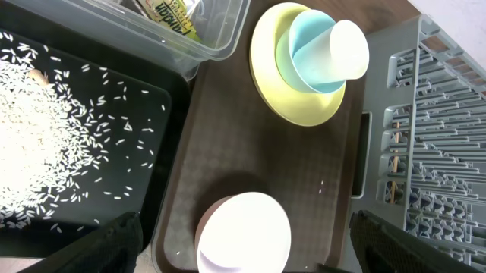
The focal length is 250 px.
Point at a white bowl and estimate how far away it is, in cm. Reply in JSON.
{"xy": [244, 227], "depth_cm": 32.1}
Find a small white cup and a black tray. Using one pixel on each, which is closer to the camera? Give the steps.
Small white cup: at (331, 60), depth ≈ 29.9 cm
Black tray: at (33, 242), depth ≈ 21.5 cm
Depths: 21.5 < 29.9
Answer: black tray
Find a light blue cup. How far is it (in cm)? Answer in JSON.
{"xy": [313, 22], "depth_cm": 35.5}
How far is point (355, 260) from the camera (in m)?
0.385
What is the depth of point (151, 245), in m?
0.262
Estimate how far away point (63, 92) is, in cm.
23.6
